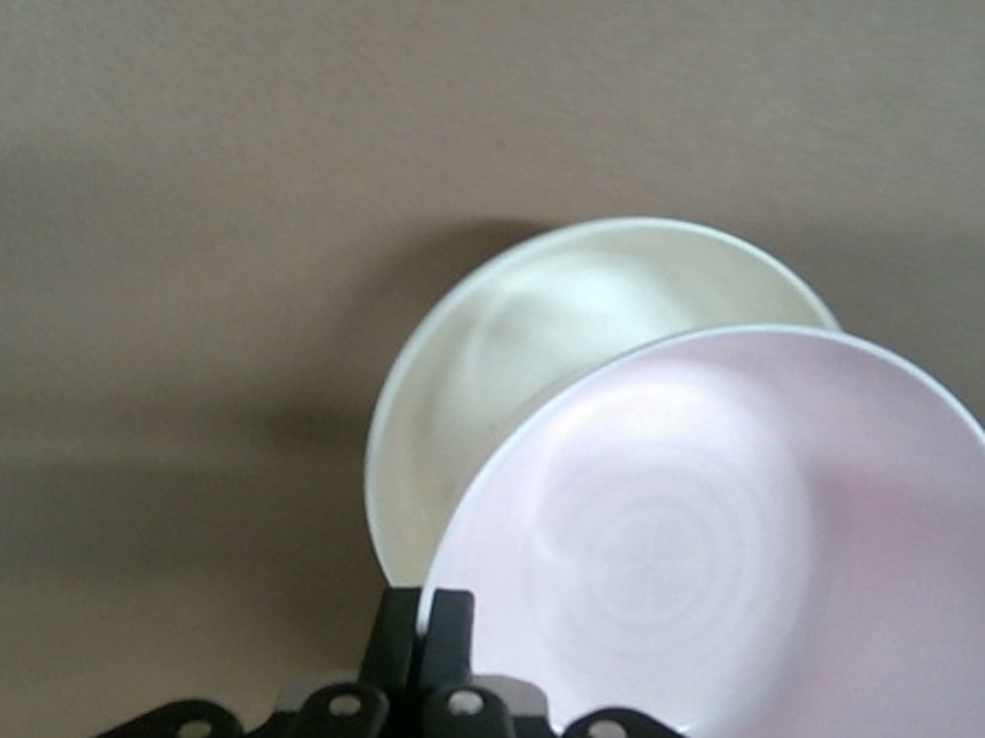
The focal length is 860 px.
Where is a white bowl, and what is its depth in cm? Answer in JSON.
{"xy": [585, 294], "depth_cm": 21.4}
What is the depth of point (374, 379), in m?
0.23
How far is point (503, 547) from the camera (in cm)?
18.5
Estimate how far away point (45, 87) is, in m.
0.20
